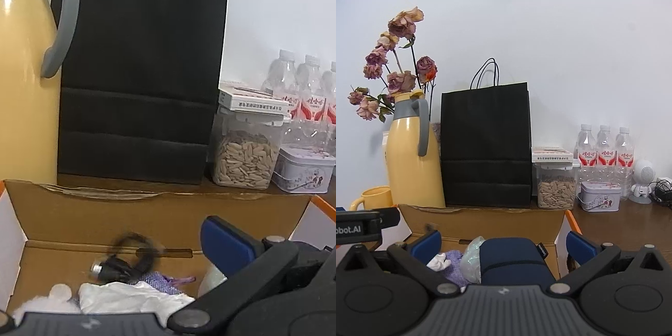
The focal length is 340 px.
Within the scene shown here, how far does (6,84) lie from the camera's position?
0.312 m

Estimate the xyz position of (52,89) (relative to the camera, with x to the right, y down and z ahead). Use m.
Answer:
(-0.125, -0.085, 0.351)

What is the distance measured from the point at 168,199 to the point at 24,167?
163 millimetres

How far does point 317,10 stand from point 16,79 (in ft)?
1.923

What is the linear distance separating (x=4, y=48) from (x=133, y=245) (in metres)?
0.236

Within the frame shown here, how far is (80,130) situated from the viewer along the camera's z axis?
48.8 centimetres

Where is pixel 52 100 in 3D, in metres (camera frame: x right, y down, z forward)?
(-0.126, -0.074, 0.359)

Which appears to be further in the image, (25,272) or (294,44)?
(294,44)

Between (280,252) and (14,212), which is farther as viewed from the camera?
(14,212)

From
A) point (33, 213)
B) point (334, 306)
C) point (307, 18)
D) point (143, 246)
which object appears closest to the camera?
point (334, 306)

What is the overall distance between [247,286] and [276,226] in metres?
0.311

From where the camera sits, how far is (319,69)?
0.634m

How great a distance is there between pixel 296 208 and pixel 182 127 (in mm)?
217

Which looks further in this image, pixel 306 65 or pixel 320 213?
pixel 306 65

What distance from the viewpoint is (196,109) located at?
50.4 centimetres

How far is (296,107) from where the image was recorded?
0.608m

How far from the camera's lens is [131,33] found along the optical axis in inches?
18.08

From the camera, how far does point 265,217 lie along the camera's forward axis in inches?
14.23

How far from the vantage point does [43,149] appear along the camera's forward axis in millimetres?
371

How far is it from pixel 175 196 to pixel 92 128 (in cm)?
21.7

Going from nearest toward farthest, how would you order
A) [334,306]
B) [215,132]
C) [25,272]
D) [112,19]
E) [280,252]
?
[334,306]
[280,252]
[25,272]
[112,19]
[215,132]

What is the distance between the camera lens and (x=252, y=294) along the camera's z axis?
7.7cm

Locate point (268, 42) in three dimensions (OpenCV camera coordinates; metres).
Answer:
(0.200, -0.229, 0.604)
